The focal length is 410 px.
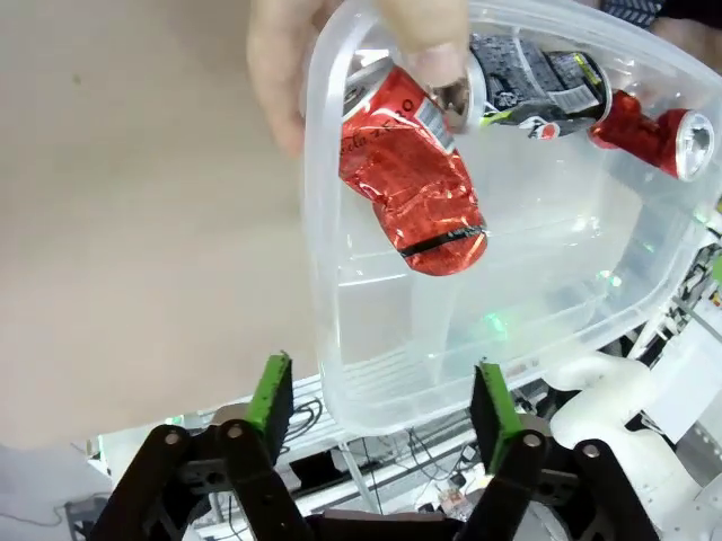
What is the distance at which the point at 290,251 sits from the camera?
1.392 ft

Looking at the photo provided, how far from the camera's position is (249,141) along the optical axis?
1.110 feet

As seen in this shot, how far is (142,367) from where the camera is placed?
42.8 centimetres

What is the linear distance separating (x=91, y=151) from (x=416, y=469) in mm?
1022

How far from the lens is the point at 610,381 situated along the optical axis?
66.0 cm

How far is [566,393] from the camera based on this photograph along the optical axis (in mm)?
771

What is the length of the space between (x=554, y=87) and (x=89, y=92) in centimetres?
33.2

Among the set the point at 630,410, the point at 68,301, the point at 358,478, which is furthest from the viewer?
the point at 358,478

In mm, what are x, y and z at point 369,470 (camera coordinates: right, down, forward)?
(21, 508, 987)

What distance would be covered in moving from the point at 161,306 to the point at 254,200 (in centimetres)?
15.1

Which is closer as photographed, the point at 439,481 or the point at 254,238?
the point at 254,238

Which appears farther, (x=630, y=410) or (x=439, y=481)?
(x=439, y=481)

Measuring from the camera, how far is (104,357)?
39.7 cm

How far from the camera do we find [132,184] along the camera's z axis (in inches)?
12.29

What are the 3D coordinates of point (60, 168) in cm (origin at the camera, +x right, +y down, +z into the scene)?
(-25.6, -9.2, 27.2)

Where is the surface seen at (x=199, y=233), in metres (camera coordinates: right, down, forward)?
(-0.155, -0.040, 0.369)

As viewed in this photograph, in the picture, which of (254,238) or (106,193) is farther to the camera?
(254,238)

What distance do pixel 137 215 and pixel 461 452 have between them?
1034 mm

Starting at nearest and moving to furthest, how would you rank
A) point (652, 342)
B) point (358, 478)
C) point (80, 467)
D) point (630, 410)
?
1. point (630, 410)
2. point (358, 478)
3. point (652, 342)
4. point (80, 467)

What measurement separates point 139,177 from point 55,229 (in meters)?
0.097

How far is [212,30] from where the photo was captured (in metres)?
0.268

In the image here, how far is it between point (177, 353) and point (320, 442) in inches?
23.82

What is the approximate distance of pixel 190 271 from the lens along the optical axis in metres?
0.386
